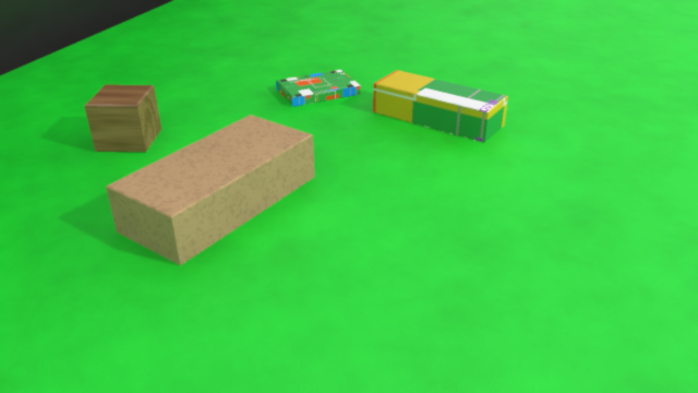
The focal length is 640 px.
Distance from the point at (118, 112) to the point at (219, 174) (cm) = 13.4 cm
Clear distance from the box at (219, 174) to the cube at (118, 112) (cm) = 7.2 cm
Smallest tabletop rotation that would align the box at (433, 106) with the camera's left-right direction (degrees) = 35 degrees
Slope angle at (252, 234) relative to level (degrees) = 0 degrees
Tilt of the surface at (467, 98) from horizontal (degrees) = 0 degrees
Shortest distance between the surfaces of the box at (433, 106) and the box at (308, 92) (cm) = 3.2 cm
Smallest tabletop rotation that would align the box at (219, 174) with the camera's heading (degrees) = 36 degrees
